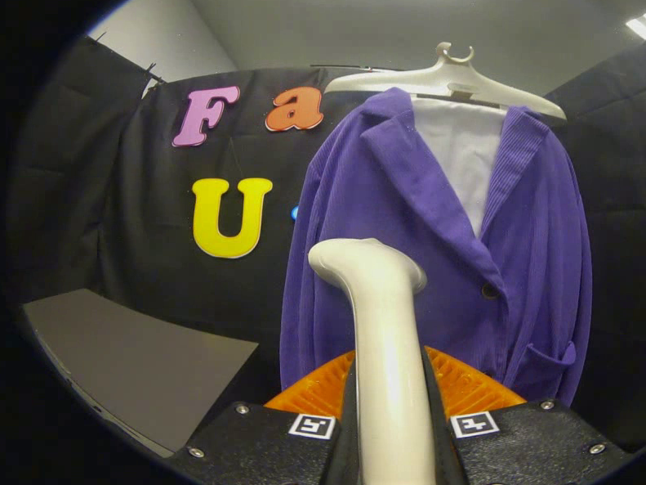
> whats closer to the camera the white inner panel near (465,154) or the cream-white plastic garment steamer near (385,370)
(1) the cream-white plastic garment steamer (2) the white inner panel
(1) the cream-white plastic garment steamer
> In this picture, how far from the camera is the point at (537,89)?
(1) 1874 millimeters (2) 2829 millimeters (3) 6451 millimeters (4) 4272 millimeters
(1) 1874 millimeters
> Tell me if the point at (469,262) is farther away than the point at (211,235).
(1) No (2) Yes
(1) No
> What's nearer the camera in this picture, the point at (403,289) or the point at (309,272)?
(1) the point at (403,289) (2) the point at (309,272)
(1) the point at (403,289)
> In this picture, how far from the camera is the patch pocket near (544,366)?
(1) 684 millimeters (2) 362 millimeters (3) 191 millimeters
(3) 191 millimeters
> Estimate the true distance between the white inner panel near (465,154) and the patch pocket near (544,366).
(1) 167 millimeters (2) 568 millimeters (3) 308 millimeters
(3) 308 millimeters
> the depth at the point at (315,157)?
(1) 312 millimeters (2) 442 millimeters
(1) 312 millimeters
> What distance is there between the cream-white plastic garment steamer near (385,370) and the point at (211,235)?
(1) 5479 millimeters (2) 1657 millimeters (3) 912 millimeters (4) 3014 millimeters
(3) 912 millimeters
